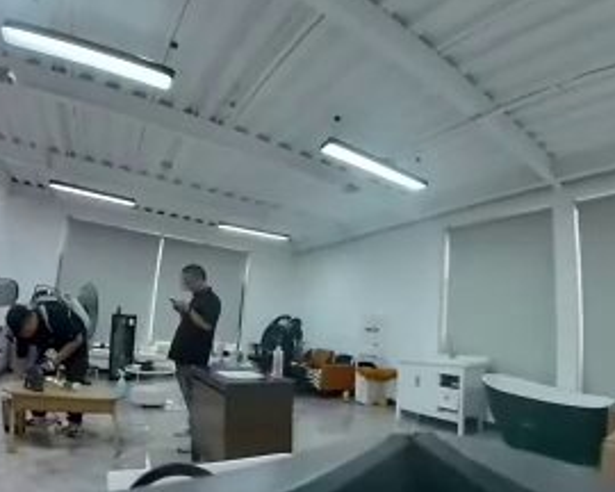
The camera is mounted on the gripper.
The spot at pixel (433, 370) — depth (feet)? No need to be exact. 11 ft
How far is the spot at pixel (474, 92) from me, looking through this camera (feet)? No need to be exact. 7 ft
How far is the spot at pixel (292, 60) from where the picture was taken (feet)? No need to be exact. 8 ft
Depth reading at the spot at pixel (443, 408) (feet)? No need to be exact. 11 ft
Is the spot at pixel (604, 160) or is the spot at pixel (408, 30) the farther one from the camera? the spot at pixel (604, 160)
Between the spot at pixel (292, 60) and the spot at pixel (604, 160), what's the distance (feet)? No need to be exact. 10 ft
distance from camera to the spot at pixel (274, 46) (feet)? No need to be exact. 7 ft
